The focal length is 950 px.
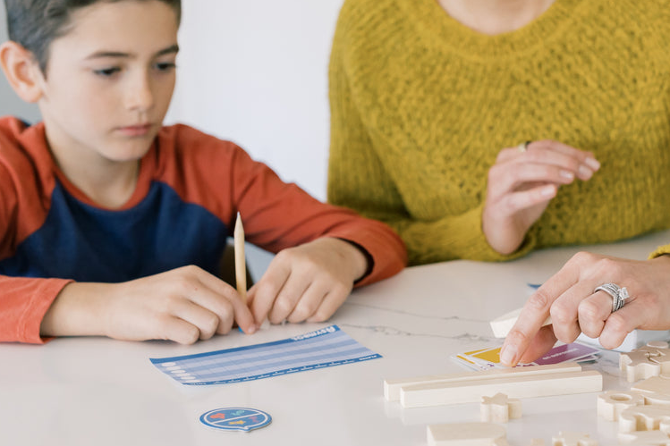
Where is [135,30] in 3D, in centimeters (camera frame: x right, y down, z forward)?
(-28, -27, 136)

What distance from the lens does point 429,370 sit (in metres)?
0.92

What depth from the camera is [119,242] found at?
147 cm

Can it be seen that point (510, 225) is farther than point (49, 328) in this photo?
Yes

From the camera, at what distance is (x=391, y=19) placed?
152 cm

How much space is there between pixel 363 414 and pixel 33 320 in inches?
16.5

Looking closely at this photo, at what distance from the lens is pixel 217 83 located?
451cm

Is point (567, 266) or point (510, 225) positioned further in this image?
point (510, 225)

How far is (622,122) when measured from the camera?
54.9 inches

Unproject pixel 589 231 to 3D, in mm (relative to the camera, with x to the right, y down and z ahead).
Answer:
(386, 14, 1425)

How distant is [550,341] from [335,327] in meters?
0.27

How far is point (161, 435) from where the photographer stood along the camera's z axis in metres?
0.80

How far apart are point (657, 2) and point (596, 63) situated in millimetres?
122

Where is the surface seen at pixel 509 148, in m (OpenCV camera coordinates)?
(0.24, -0.10, 1.30)

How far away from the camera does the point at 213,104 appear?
182 inches

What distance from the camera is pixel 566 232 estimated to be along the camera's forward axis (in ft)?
4.69

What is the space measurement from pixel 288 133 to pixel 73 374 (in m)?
2.90

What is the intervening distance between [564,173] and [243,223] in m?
0.54

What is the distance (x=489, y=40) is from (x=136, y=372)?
2.54ft

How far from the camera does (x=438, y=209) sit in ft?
5.07
